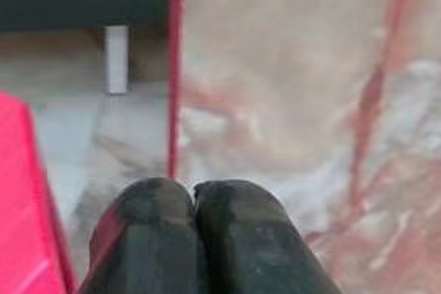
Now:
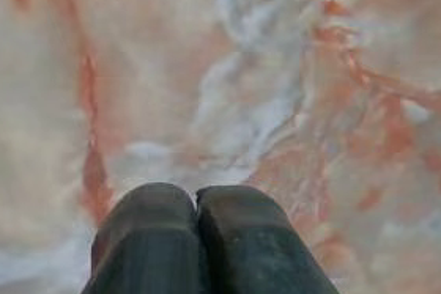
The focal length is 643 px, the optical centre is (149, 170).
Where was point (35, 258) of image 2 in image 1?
[291, 182]
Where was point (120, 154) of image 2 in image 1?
[400, 73]
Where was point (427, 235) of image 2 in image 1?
out of view
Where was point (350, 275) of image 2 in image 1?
out of view
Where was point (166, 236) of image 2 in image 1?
on the gripper
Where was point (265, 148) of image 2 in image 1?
out of view
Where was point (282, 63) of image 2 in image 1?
out of view
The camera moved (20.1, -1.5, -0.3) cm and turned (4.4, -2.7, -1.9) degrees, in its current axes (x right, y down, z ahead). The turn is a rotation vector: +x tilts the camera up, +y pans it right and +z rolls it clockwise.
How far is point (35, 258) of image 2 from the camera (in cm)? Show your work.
Same point in image 1: (291, 182)
Lens distortion: small
With the camera's turn undone = (291, 182) rotated by (-4.4, 2.7, 1.9) degrees = (323, 237)
Shift in x = 323 - 35 = 288 px
Pixels from centre = 323 - 149 = 174 px
Depth = (focal length * move right - pixels from centre * move ahead) / shift = (643 * 20.1 - 174 * (-0.3)) / 288 = (12924.3 - (-52.2)) / 288 = 12976.5 / 288 = 45.1 cm
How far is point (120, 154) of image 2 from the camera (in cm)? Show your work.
Same point in image 1: (400, 73)
Lens distortion: small
With the camera's turn undone = (400, 73) rotated by (-4.4, 2.7, 1.9) degrees = (436, 131)
Shift in x = 436 - 120 = 316 px
Pixels from centre = 436 - 149 = 287 px
Depth = (focal length * move right - pixels from centre * move ahead) / shift = (643 * 20.1 - 287 * (-0.3)) / 316 = (12924.3 - (-86.1)) / 316 = 13010.4 / 316 = 41.2 cm
